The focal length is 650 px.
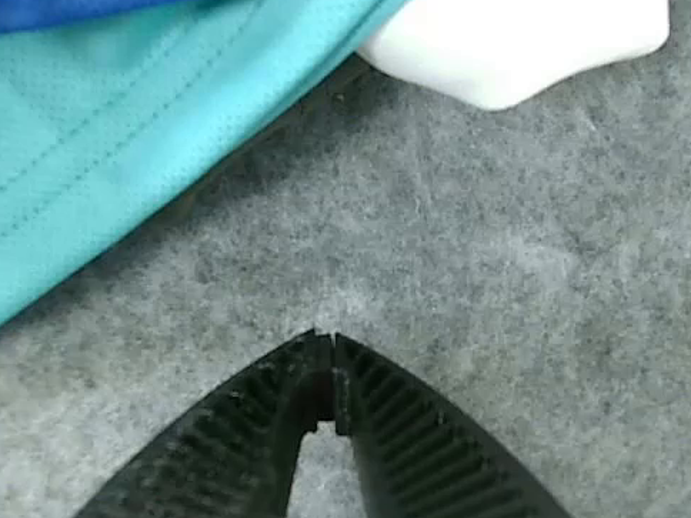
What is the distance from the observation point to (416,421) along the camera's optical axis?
104 millimetres

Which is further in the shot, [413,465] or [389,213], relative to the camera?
[389,213]

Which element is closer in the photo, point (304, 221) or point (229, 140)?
point (229, 140)

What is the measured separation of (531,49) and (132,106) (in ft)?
0.23

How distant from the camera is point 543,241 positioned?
140 millimetres

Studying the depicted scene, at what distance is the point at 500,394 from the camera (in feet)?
0.45

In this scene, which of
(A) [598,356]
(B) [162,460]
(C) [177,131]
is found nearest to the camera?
(B) [162,460]

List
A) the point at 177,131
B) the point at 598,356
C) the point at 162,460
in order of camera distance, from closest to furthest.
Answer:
the point at 162,460 < the point at 177,131 < the point at 598,356

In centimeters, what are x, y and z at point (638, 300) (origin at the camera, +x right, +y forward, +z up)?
(6.3, 13.8, -0.9)

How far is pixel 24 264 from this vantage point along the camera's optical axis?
0.12 m

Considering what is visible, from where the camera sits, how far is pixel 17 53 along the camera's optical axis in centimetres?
11.4

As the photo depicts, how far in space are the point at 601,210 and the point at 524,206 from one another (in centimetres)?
1.7

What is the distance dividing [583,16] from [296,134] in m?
0.06

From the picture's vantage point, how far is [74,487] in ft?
0.46

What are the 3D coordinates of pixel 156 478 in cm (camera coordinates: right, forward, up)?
(-2.5, 8.9, -3.0)

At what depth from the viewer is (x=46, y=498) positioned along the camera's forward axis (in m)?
0.14

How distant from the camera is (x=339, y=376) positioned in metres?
0.12

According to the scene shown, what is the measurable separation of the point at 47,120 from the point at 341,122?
5.8 centimetres

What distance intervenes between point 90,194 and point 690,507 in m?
0.14

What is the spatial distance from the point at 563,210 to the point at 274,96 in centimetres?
6.9

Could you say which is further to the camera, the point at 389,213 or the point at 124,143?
the point at 389,213

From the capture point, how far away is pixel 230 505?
85mm

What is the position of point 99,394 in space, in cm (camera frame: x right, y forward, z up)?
(-5.3, 14.2, -2.9)
